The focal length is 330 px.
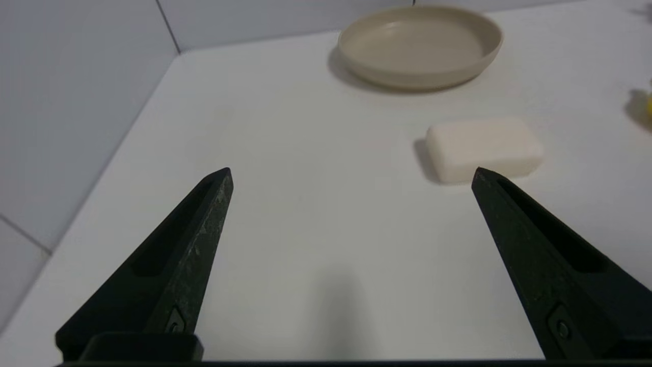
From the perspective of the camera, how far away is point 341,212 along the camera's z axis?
27.6cm

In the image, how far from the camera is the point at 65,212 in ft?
0.985

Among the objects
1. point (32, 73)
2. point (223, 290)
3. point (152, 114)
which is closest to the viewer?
point (223, 290)

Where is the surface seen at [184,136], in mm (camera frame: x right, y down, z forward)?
(-160, -51, 377)

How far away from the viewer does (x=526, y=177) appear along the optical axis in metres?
0.278

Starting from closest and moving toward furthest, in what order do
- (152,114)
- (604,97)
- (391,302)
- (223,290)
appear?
(391,302), (223,290), (604,97), (152,114)

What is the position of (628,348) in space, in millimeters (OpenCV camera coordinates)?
(58, 32, 62)

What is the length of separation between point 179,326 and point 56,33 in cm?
36.2

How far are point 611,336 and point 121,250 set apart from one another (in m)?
0.311

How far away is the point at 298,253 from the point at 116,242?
16.2 cm

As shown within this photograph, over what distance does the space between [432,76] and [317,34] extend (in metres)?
0.262

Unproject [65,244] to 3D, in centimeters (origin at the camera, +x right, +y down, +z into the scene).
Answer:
(-22.7, 5.6, 28.7)

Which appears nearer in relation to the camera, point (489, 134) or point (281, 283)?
point (281, 283)

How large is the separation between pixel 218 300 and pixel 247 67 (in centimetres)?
34.9

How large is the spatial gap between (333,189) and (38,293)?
9.86 inches

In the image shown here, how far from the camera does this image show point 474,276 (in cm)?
22.5

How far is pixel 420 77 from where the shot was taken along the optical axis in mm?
363

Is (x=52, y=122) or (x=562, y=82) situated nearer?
(x=52, y=122)

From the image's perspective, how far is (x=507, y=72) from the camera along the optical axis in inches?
15.27

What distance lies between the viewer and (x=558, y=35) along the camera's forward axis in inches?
16.96

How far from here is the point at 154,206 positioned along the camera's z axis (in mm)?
307

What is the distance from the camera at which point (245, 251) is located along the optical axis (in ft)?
0.857

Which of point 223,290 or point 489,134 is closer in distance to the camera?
point 223,290
